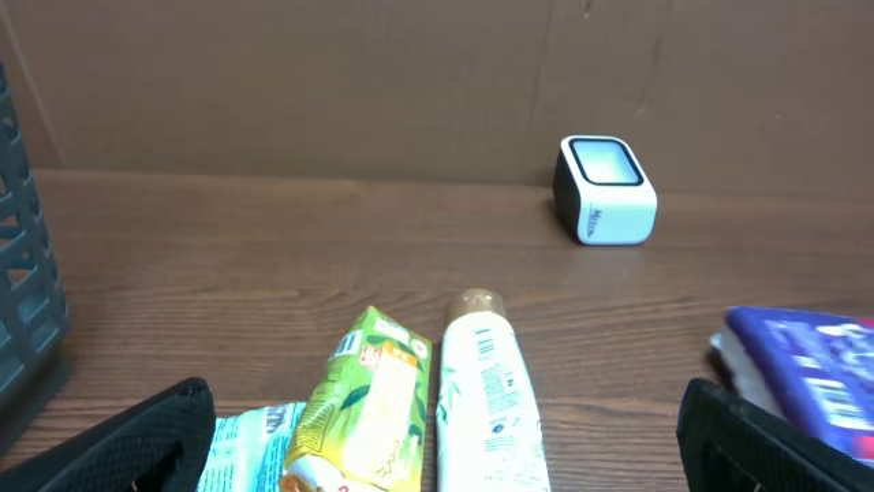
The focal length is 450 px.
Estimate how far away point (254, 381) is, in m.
0.306
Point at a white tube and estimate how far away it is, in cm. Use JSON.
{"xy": [489, 438], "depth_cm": 23.7}
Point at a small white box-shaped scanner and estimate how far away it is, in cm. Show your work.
Pixel: (602, 189)
Endpoints: (553, 189), (653, 189)
Apparent span = 653 − 553 = 100 px
Physical span ≈ 11.0 cm
Depth = focal length × physical span / apparent span = 450 × 11.0 / 100 = 49.5 cm
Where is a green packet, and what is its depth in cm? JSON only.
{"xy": [357, 450], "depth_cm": 22.2}
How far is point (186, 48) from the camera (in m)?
0.542
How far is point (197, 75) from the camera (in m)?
0.557
